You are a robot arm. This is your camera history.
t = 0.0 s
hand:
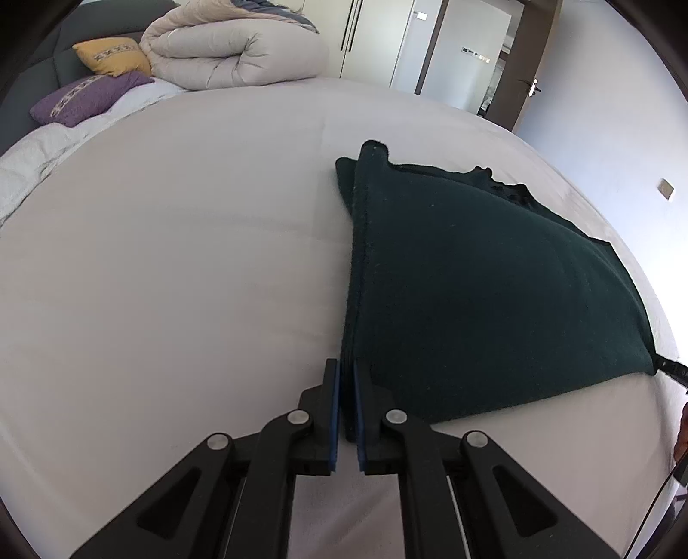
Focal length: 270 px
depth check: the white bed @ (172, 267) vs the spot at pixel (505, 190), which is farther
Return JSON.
{"estimate": "spot at pixel (505, 190)"}
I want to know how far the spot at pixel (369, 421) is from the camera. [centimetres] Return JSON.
{"estimate_cm": 7.7}
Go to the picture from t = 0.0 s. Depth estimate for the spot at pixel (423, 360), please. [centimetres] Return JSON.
{"estimate_cm": 13.0}
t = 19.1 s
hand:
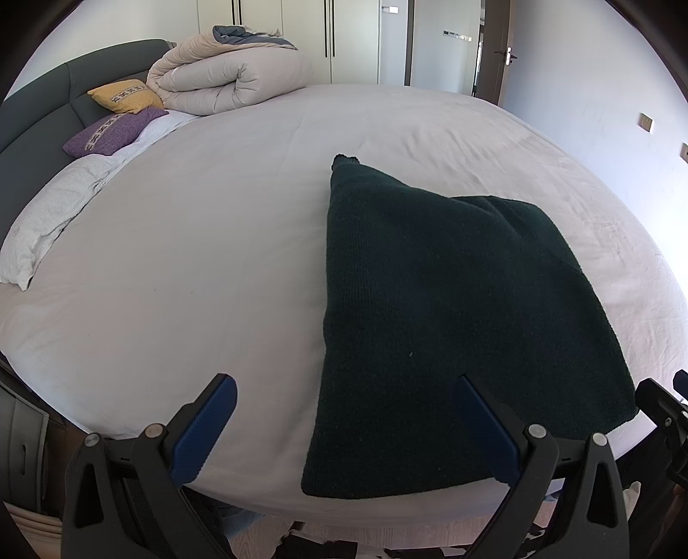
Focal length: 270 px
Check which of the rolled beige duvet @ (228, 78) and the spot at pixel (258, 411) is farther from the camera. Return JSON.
{"estimate": "rolled beige duvet @ (228, 78)"}
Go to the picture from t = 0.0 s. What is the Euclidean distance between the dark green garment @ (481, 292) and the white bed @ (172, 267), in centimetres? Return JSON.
{"estimate_cm": 21.7}
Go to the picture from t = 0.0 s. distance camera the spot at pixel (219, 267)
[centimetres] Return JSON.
{"estimate_cm": 16.7}
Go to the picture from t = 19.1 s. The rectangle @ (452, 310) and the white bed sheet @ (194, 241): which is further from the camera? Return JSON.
{"estimate": "white bed sheet"}
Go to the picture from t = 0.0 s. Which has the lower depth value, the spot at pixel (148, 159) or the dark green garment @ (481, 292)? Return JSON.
{"estimate": "dark green garment @ (481, 292)"}
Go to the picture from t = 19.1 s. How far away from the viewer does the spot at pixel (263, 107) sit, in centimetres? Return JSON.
{"estimate_cm": 75.3}
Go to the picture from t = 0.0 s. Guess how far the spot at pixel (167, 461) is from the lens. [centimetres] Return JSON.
{"estimate_cm": 9.2}
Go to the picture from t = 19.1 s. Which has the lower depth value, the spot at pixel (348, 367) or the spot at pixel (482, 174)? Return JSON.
{"estimate": "spot at pixel (348, 367)"}
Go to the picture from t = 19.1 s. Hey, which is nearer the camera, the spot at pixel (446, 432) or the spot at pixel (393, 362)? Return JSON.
{"estimate": "spot at pixel (446, 432)"}
